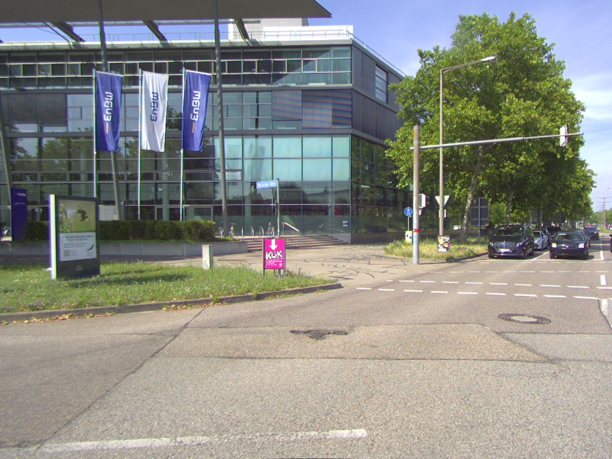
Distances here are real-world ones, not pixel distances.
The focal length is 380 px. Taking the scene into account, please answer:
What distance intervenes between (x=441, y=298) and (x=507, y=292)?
6.63ft

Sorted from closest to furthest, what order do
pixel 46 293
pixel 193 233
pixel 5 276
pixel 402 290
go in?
1. pixel 46 293
2. pixel 402 290
3. pixel 5 276
4. pixel 193 233

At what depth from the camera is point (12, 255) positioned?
62.8ft

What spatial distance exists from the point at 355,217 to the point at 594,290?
138 feet

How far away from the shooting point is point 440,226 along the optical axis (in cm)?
2109

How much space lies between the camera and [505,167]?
3509cm

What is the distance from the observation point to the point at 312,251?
21761 mm

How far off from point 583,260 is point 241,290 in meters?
16.6

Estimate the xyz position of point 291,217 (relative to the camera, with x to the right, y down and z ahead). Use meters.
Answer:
(-1.29, -1.01, 33.11)

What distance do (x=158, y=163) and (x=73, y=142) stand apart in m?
7.55

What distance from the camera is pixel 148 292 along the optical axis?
8.70 m

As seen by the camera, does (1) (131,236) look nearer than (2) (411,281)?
No

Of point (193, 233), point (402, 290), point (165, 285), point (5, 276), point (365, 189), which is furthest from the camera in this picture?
point (365, 189)

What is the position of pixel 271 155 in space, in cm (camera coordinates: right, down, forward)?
(-300, -613, 3280)

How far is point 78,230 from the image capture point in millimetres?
11511

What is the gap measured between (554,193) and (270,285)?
52407 millimetres

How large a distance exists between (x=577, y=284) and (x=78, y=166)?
38.9 m

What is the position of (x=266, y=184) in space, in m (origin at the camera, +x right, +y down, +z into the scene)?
(-1.18, -1.30, 11.42)

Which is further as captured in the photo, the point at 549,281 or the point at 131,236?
the point at 131,236

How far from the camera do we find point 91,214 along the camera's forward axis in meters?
12.0

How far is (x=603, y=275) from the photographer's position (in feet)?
40.7

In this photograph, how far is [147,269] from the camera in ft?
40.7

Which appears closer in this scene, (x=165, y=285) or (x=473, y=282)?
(x=165, y=285)
